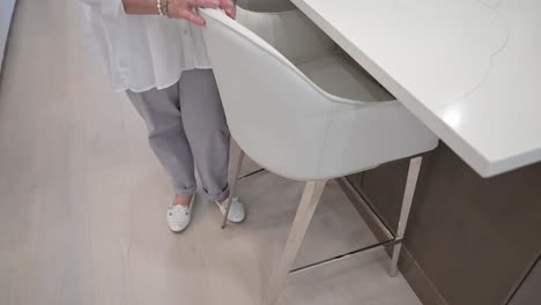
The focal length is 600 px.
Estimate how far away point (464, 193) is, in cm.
201.2
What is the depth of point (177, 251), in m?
2.533
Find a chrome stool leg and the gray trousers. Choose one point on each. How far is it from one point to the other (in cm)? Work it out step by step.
Chrome stool leg: at (405, 210), depth ≈ 216.9 cm
Gray trousers: at (189, 132), depth ≈ 233.7 cm
Gap across the image ≈ 86.0 cm
Depth gap = 233.7 - 216.9 = 16.8 cm
Total distance = sqrt(gap across the image^2 + depth gap^2) = sqrt(86.0^2 + 16.8^2) = 87.6 cm
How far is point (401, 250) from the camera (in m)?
2.396
